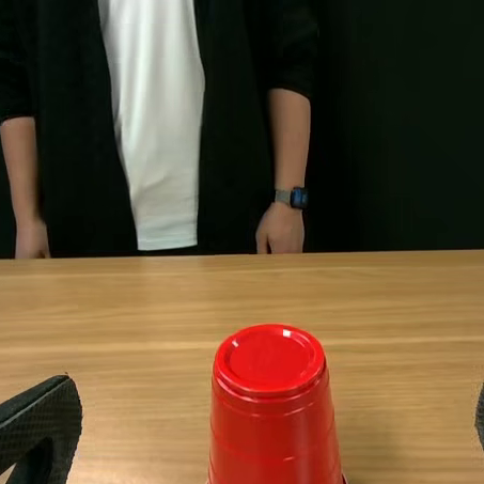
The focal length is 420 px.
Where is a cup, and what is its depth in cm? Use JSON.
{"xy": [275, 453], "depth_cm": 21.4}
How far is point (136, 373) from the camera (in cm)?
39.5
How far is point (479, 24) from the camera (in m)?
0.759
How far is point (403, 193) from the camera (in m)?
0.865
